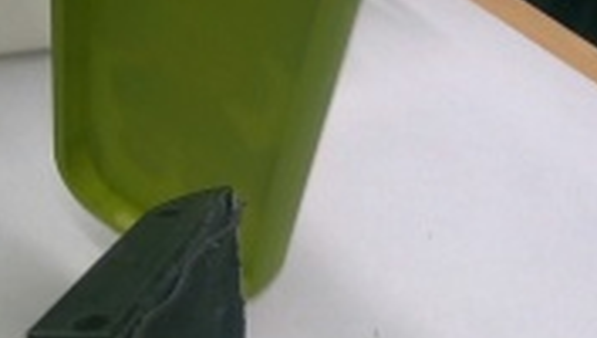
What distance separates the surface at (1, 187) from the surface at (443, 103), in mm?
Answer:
219 millimeters
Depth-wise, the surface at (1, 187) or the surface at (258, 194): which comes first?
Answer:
the surface at (258, 194)
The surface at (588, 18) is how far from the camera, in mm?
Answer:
1538 millimeters
